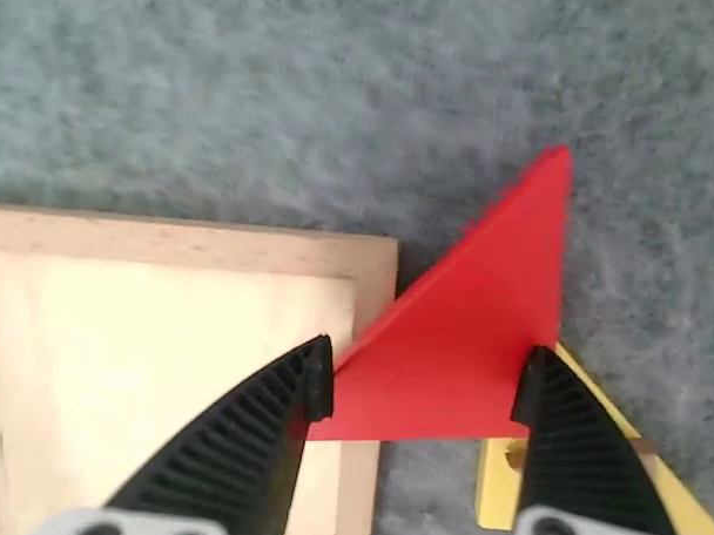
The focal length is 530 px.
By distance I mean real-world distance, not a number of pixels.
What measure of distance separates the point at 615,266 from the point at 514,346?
0.034m

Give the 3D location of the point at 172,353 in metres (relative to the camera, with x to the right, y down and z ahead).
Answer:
(-0.052, 0.024, 0.150)

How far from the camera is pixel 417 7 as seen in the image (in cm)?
12.5

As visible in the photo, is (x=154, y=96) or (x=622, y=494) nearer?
(x=622, y=494)

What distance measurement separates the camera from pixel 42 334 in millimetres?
152

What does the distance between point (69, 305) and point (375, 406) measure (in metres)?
0.089

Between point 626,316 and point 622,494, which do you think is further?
point 626,316

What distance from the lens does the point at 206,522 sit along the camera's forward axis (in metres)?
0.074

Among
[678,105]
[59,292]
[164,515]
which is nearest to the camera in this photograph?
[164,515]

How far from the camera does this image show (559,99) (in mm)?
126

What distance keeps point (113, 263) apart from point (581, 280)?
12.4 centimetres

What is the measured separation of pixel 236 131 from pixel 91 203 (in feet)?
0.144

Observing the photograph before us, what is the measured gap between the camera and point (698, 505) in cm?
14.0

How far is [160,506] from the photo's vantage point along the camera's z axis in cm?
8.1

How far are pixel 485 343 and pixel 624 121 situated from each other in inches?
2.47

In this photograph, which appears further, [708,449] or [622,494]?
[708,449]

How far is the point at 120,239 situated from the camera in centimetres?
13.7

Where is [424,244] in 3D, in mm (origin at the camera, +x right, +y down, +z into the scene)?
(18, -6, 137)

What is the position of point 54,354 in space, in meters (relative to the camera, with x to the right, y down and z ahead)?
(-0.086, 0.025, 0.153)

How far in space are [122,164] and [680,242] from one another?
14.3 cm

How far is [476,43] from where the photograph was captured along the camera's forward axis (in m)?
0.125

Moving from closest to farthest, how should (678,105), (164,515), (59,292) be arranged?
1. (164,515)
2. (678,105)
3. (59,292)

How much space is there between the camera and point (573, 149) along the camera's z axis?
0.420 ft
